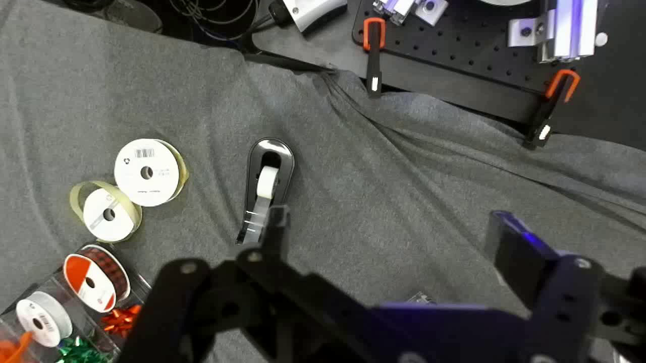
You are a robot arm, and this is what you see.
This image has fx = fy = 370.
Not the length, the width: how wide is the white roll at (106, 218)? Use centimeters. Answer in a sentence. The physical width of the white roll at (106, 218) comes out to 8 cm.
